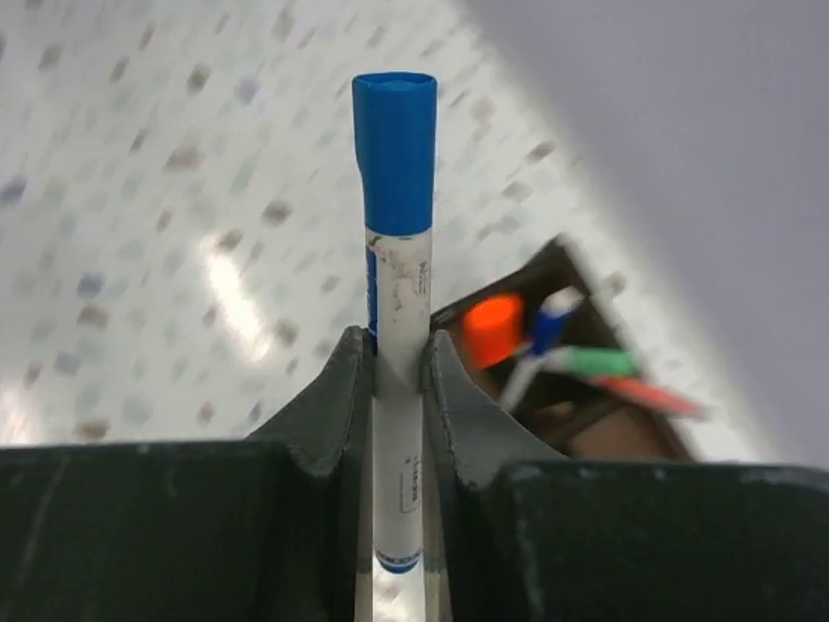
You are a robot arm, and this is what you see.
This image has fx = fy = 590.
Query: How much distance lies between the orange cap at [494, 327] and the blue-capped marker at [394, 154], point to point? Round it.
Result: around 7 inches
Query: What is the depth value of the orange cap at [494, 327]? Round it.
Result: around 11 inches
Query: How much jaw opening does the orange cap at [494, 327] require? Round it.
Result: around 1 inch
